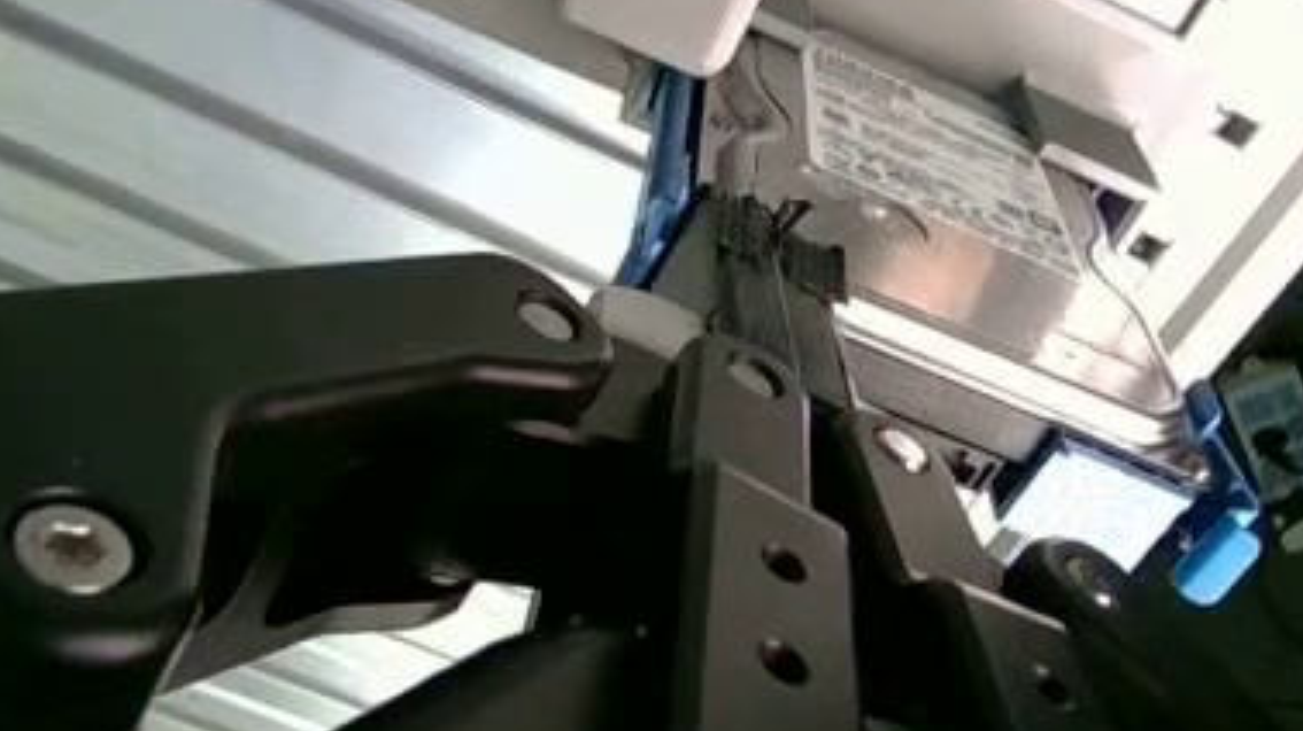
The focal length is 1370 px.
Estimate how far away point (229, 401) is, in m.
0.086
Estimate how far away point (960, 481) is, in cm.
23.4
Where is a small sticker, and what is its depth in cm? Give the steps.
Position in the image: (891, 136)
Opposite edges: (808, 101), (1057, 210)
Size in the image = sqrt((1057 - 808)**2 + (210 - 101)**2) = 272 px
True size ~ 6.0 cm
Distance from the camera = focal length * true size / size in the image = 1370 * 6.0 / 272 = 30.2 cm
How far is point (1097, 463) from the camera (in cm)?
22.5
